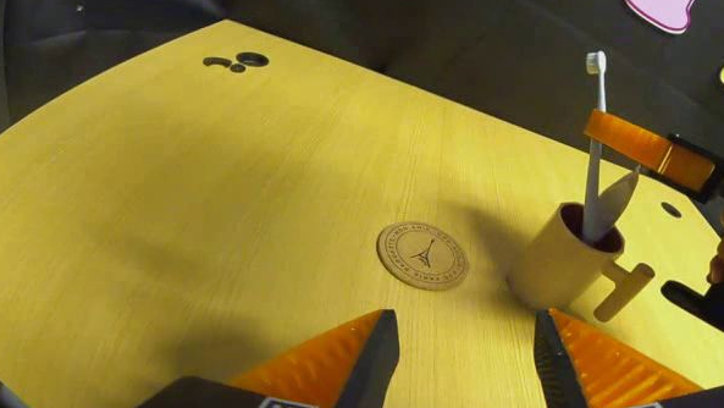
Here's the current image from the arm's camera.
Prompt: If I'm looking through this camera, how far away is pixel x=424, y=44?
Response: ~60.7 centimetres

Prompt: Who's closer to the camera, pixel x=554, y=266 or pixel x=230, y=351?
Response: pixel x=230, y=351

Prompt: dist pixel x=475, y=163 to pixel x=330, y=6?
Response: ~38.8 centimetres

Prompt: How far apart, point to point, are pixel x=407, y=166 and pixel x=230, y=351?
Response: ~32.6 centimetres

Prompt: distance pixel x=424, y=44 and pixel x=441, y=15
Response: ~6.7 centimetres

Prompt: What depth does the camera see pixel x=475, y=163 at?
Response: ~53.0 centimetres

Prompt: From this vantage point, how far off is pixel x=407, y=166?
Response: ~47.5 centimetres

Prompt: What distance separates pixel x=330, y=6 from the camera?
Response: ~58.9 centimetres

